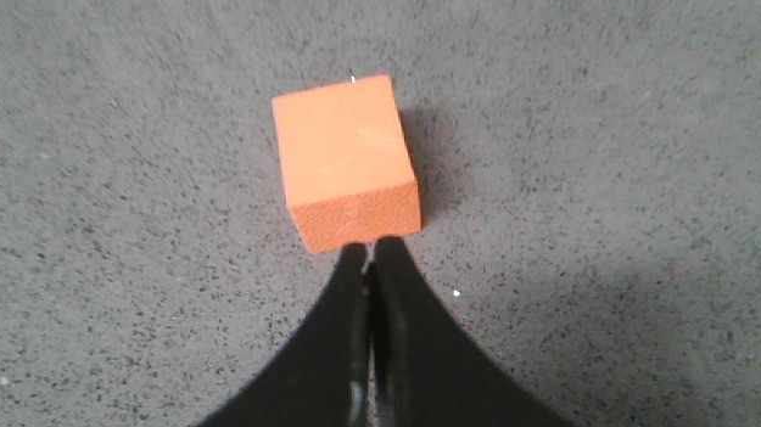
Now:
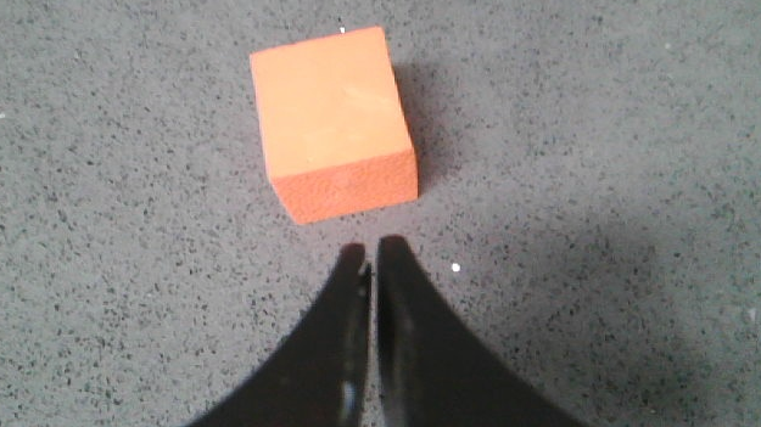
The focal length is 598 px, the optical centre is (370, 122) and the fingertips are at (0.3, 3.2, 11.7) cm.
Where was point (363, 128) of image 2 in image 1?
[372, 162]
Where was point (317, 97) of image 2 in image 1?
[331, 136]
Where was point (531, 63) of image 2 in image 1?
[523, 109]
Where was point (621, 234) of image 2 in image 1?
[607, 263]
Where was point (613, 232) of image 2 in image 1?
[599, 262]
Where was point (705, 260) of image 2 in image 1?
[685, 287]
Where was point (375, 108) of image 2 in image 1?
[383, 145]
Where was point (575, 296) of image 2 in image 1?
[566, 320]
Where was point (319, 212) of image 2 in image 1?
[331, 241]
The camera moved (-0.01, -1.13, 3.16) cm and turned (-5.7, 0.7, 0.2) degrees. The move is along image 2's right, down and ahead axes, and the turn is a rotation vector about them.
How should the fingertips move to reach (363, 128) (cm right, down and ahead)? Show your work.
Match in image 1: (372, 162)
Lens distortion: small
Corrected for the turn = (372, 162) rotated by (5.7, -0.7, -0.2) degrees = (365, 102)
Disparity in y = 102 - 128 = -26 px
Pixels from centre = 102 - 122 = -20 px
Depth = (focal length * move down - pixels from centre * move ahead) / disparity = (598 * (-1.13) - (-20) * 3.16) / (-26) = (-675.74 - (-63.2)) / (-26) = -612.54 / (-26) = 23.6 cm
Right of the camera = (x - centre x) * depth / focal length = (363 - 370) * 23.6 / 598 = -0.3 cm
Down from the camera = (y - centre y) * depth / focal length = (128 - 122) * 23.6 / 598 = 0.2 cm
From the fingertips = (right, down, depth) - fingertips = (-0.3, 0.2, 23.6) - (0.3, 3.2, 11.7) = (-0.6, -3.0, 11.9) cm
If I closed now, would that point be between the fingertips? no
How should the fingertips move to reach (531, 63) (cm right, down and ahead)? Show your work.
Match in image 1: (523, 109)
Lens distortion: small
Corrected for the turn = (523, 109) rotated by (5.7, -0.7, -0.2) degrees = (516, 49)
Disparity in x = 516 - 531 = -15 px
Pixels from centre = 516 - 370 = 146 px
Depth = (focal length * move right - pixels from centre * move ahead) / disparity = (598 * (-0.01) - 146 * 3.16) / (-15) = (-5.98 - 461.36) / (-15) = -467.34 / (-15) = 31.2 cm
Right of the camera = (x - centre x) * depth / focal length = (531 - 370) * 31.2 / 598 = 8.4 cm
Down from the camera = (y - centre y) * depth / focal length = (63 - 122) * 31.2 / 598 = -3.1 cm
From the fingertips = (right, down, depth) - fingertips = (8.4, -3.1, 31.2) - (0.3, 3.2, 11.7) = (8.1, -6.3, 19.5) cm
If I closed now, would that point be between the fingertips? no
